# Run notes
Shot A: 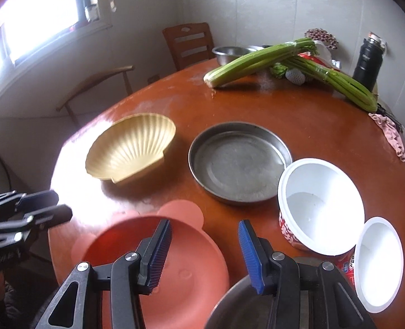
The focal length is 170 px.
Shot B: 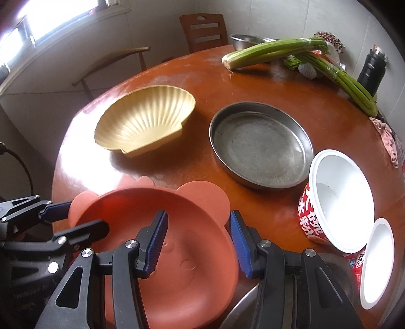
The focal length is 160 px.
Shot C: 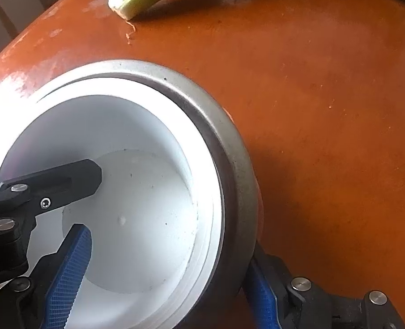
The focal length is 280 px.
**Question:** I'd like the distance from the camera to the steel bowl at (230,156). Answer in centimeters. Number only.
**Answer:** 9.4

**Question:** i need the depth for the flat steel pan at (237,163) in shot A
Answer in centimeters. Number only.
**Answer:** 23.3

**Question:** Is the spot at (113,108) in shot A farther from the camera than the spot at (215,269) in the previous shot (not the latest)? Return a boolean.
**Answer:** true

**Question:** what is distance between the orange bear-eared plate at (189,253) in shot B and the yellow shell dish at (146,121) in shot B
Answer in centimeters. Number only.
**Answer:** 18.6

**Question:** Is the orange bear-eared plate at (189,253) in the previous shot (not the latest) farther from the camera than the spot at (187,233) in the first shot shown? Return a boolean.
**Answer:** false

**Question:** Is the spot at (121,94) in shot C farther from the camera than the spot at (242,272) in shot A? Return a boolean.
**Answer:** false

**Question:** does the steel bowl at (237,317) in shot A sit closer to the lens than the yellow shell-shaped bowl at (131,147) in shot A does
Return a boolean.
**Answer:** true

